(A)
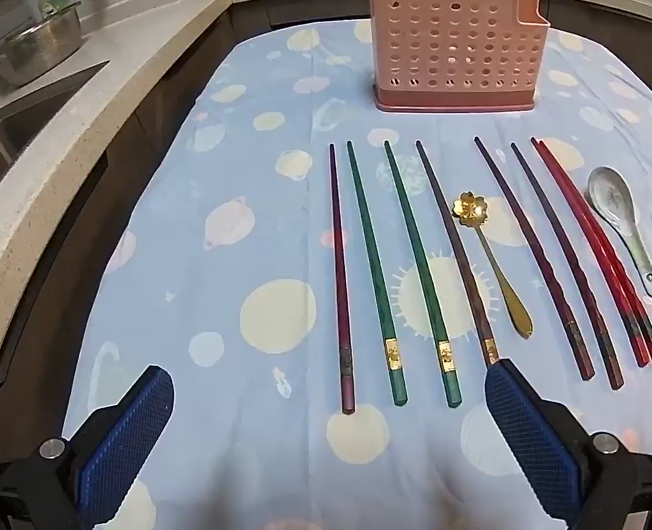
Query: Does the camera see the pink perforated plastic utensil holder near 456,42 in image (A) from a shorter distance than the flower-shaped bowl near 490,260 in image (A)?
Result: no
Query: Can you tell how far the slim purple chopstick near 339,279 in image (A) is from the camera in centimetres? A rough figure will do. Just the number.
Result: 25
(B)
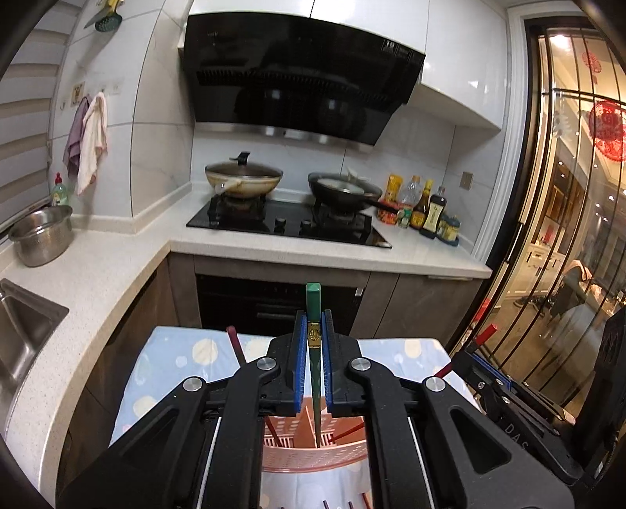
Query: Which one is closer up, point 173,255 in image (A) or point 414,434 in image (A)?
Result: point 414,434 in image (A)
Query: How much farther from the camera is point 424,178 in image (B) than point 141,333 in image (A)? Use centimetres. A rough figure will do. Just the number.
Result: 94
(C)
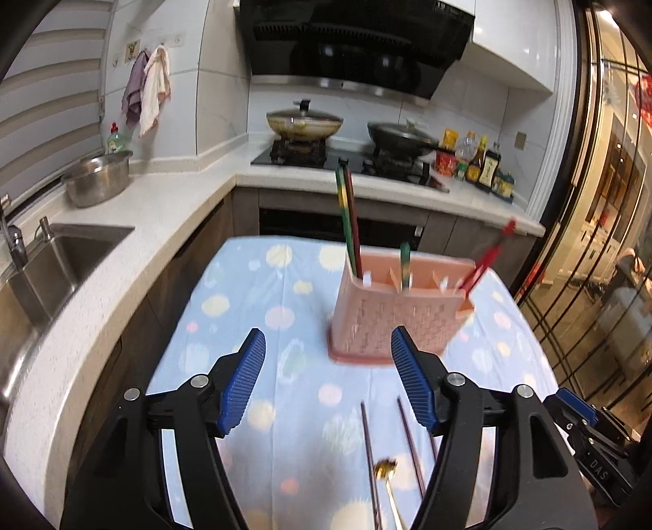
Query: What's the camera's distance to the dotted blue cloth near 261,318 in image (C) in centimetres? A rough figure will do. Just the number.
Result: 37
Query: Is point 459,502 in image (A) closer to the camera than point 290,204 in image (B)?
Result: yes
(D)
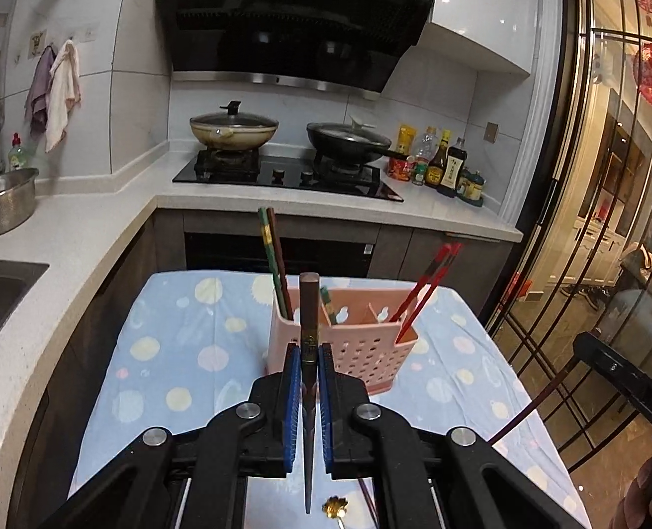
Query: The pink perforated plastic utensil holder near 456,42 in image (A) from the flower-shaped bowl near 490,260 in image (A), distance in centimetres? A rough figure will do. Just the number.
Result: 21
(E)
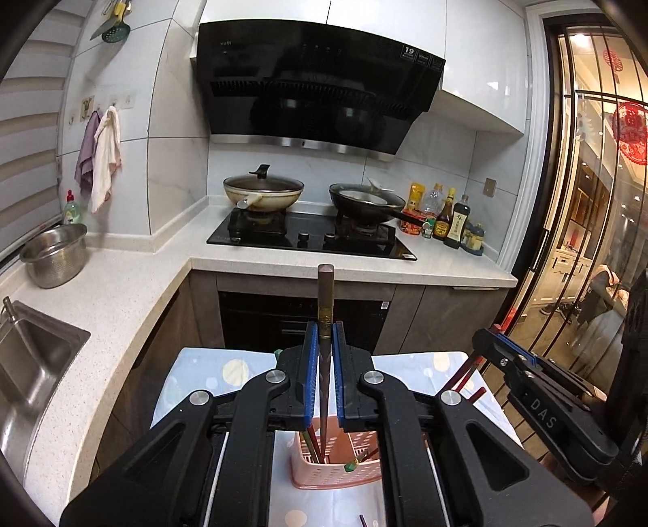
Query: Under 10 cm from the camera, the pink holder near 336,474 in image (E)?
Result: no
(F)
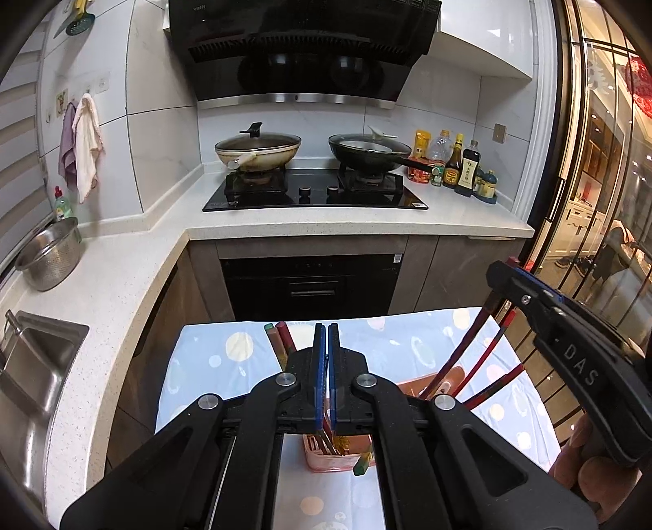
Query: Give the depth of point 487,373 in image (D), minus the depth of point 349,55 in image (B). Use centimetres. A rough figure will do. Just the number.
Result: -16
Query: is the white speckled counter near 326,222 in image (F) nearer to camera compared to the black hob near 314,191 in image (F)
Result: yes
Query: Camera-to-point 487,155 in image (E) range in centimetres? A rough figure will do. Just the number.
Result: 107
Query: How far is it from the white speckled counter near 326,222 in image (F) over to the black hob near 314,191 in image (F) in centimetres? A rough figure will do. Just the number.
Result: 23
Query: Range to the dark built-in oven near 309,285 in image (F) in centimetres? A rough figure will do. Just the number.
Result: 83
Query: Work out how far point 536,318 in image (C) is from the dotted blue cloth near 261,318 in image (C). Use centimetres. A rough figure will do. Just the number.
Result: 126
